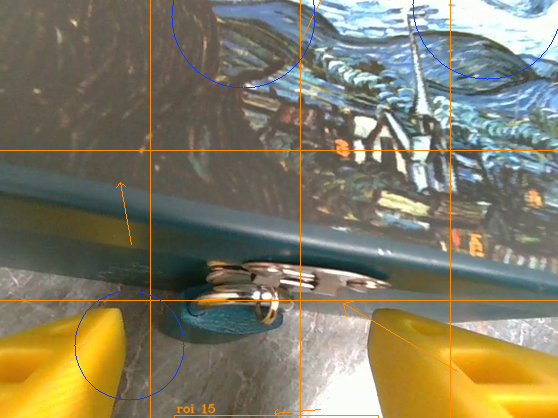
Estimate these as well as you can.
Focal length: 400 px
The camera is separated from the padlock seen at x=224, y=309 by 8 cm.
